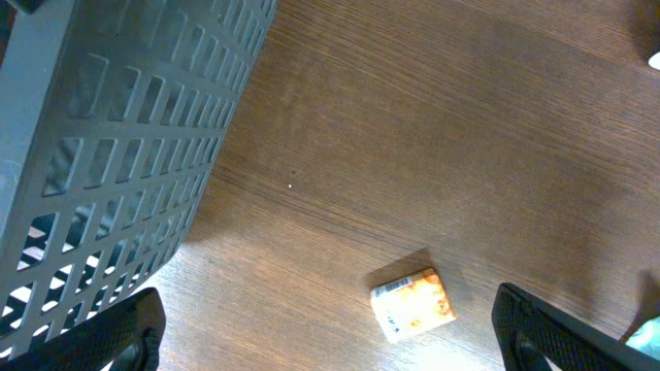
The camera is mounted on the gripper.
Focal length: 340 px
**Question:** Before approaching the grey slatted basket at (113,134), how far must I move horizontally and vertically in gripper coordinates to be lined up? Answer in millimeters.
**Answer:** Left: 106 millimeters; up: 24 millimeters.

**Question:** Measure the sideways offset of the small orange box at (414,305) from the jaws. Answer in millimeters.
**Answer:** Right: 87 millimeters.

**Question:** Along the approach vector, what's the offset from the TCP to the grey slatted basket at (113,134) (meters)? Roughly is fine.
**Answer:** 0.09 meters.

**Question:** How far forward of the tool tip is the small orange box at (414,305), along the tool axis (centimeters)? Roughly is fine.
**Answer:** 19 centimeters.

